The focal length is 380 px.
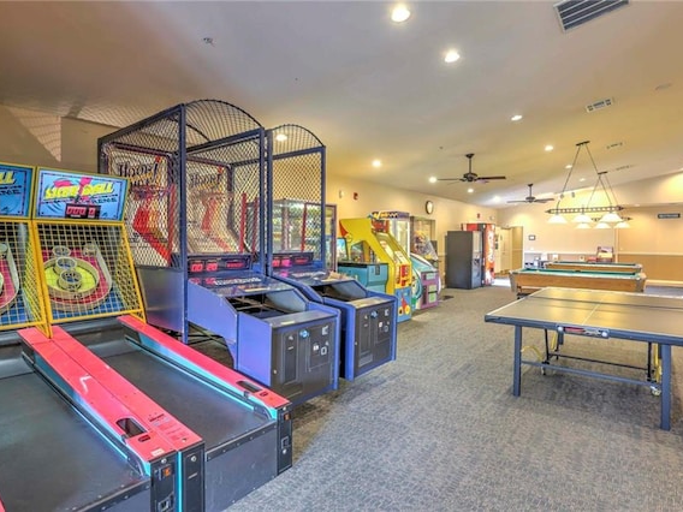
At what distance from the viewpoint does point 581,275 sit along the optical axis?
6587 millimetres

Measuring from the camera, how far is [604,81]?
15.0 feet

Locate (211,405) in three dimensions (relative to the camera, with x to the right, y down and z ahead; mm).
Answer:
(-771, 885, 2224)

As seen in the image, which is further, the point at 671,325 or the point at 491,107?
the point at 491,107

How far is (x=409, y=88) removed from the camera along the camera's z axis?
4113mm

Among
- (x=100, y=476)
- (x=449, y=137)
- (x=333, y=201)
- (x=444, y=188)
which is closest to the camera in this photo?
(x=100, y=476)

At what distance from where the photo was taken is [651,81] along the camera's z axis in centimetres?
473

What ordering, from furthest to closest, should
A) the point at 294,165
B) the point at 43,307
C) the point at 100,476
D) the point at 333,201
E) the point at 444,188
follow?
the point at 444,188 → the point at 333,201 → the point at 294,165 → the point at 43,307 → the point at 100,476

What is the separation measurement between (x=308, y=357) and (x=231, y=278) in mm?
1043

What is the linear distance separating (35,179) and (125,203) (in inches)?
23.4

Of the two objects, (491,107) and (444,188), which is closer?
(491,107)

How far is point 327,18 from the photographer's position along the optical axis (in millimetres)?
2789

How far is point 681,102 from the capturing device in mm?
5696

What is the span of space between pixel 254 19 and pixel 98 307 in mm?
2456

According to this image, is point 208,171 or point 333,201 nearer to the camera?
point 208,171

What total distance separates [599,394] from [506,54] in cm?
330

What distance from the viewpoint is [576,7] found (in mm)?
3024

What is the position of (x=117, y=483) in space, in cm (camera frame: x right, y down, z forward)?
(-89, 90, 149)

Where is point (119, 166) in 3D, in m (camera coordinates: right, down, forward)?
(-2.23, -0.90, 3.79)

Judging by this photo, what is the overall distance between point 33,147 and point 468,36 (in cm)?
437

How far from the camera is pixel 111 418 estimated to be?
1.75 meters

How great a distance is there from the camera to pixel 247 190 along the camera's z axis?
3984 millimetres

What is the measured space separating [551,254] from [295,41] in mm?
13941
